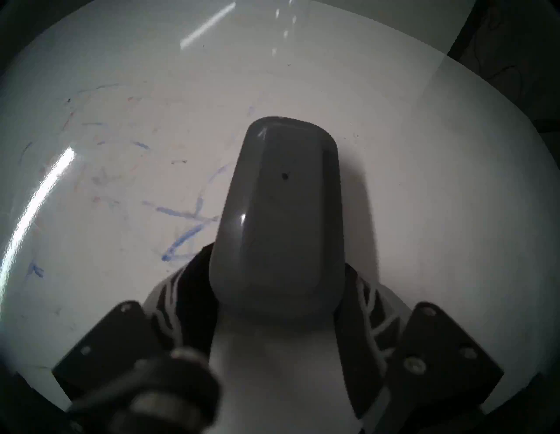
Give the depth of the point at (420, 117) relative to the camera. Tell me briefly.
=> It's about 226 millimeters away.
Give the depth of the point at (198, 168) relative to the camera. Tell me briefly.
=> It's about 137 millimeters away.
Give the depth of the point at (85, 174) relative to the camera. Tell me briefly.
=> It's about 119 millimeters away.
